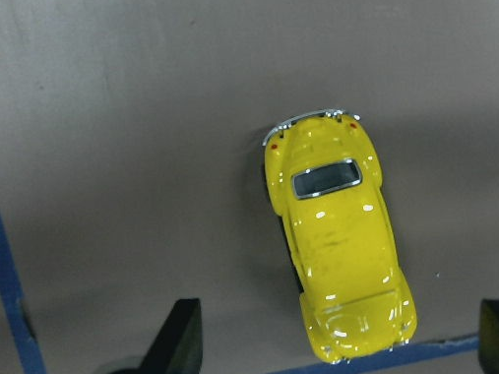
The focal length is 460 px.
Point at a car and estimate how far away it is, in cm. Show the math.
Pixel: (321, 162)
Edges: (306, 114), (372, 352)
Span in pixels = √((372 - 306)² + (352 - 114)²) = 247 px
Actual span ≈ 10.3 cm
Distance from the camera = focal length × actual span / span in pixels = 460 × 10.3 / 247 = 19.2 cm
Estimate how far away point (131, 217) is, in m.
0.20
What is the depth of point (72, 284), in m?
0.20
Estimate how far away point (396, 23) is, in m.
0.20
